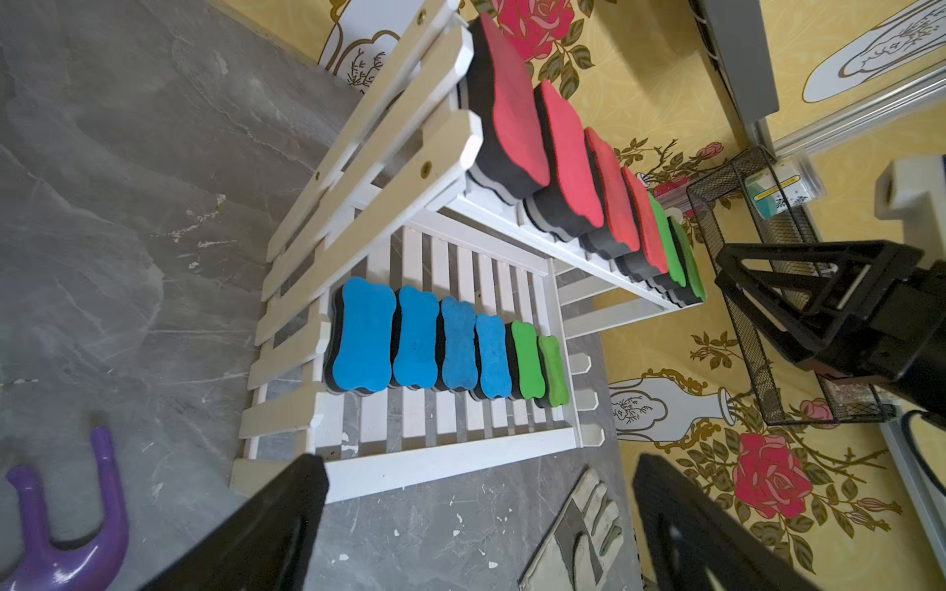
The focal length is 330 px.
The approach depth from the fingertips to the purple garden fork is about 4.4 centimeters.
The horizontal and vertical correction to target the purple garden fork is 23.9 centimeters to the left and 14.7 centimeters down.
